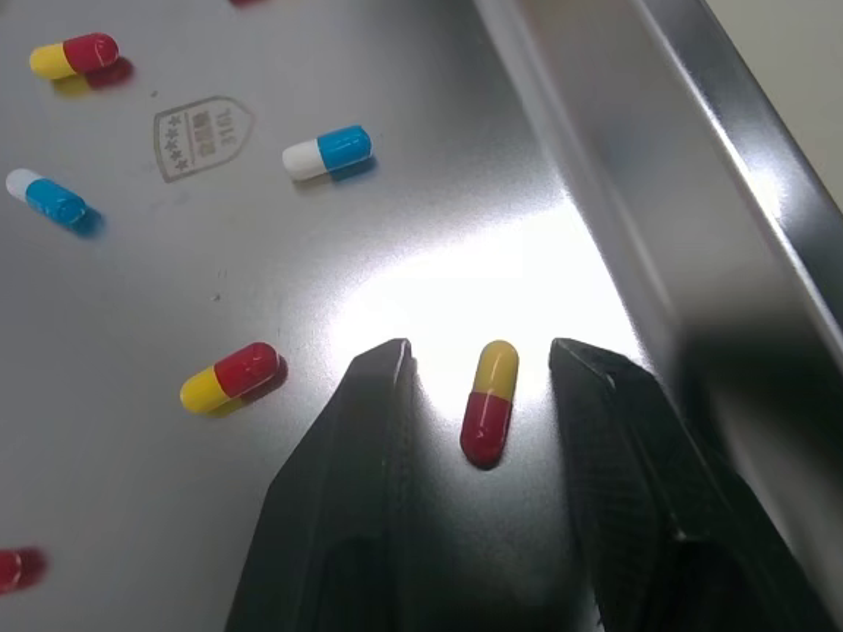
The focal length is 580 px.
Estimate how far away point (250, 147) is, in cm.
12.3
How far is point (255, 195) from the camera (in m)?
0.119
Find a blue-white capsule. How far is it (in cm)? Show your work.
Pixel: (332, 151)
Opposite edges: (286, 167), (369, 138)
Apparent size = √((369 − 286)² + (167 − 138)²) = 88 px
Real size ≈ 1.8 cm
Distance from the camera = focal length × real size / apparent size = 580 × 1.8 / 88 = 11.9 cm
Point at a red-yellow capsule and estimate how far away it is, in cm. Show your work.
Pixel: (485, 426)
Opposite edges: (477, 466), (502, 341)
Apparent size = √((502 − 477)² + (466 − 341)²) = 127 px
Real size ≈ 2.2 cm
Distance from the camera = focal length × real size / apparent size = 580 × 2.2 / 127 = 10.0 cm
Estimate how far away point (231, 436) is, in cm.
10.3
